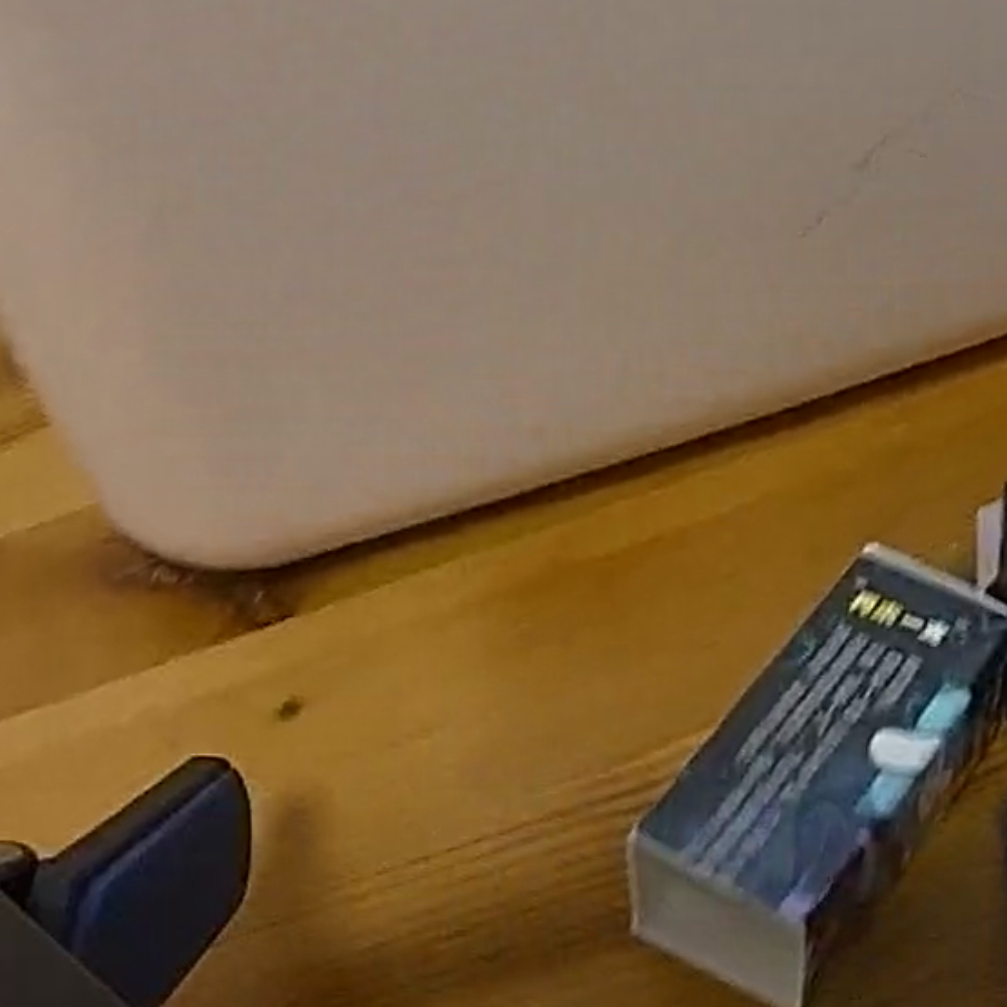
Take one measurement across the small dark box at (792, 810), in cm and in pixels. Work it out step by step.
Physical size ≈ 5.7 cm
Edges: (686, 965), (953, 576)
Size in pixels = sqrt((953 - 686)^2 + (965 - 576)^2) = 472 px
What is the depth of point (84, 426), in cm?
18.9
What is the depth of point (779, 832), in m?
0.14
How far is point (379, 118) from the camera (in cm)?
16.1
